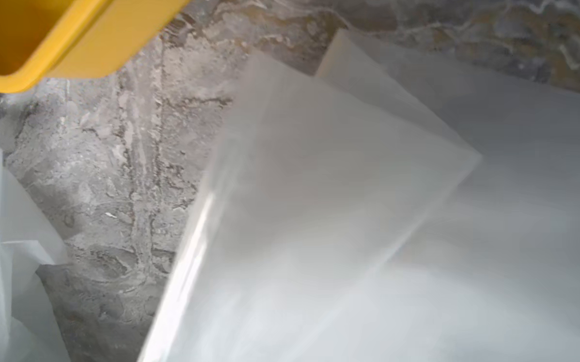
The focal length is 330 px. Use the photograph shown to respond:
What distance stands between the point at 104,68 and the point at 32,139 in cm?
13.0

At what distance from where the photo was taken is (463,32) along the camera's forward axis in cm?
15.2

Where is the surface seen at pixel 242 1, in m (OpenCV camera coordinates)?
(-0.027, -0.089, 0.180)

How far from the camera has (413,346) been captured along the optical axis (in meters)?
0.171

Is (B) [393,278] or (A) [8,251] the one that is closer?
(B) [393,278]

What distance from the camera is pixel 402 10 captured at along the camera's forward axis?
0.158 metres

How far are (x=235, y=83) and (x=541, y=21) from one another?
133mm

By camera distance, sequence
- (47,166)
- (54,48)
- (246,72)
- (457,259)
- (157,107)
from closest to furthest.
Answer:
1. (54,48)
2. (457,259)
3. (246,72)
4. (157,107)
5. (47,166)

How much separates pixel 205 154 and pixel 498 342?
17.4 centimetres

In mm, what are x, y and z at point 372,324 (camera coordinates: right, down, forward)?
(43, 72, 176)

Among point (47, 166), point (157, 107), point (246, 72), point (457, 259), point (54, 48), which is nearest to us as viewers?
point (54, 48)

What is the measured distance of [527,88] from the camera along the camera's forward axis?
0.147 metres

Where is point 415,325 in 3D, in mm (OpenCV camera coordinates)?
(62, 68, 170)

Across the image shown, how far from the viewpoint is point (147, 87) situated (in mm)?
206

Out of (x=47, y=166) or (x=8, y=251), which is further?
(x=47, y=166)

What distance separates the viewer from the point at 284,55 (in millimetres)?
176

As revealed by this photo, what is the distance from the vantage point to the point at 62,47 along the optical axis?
13.1 centimetres

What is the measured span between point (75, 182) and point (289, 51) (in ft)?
0.634

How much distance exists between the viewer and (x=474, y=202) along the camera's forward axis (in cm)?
15.7

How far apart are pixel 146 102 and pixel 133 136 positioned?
0.080 feet

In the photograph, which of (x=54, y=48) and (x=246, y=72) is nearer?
(x=54, y=48)

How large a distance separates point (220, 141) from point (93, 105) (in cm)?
11.1

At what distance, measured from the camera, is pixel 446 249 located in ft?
0.531
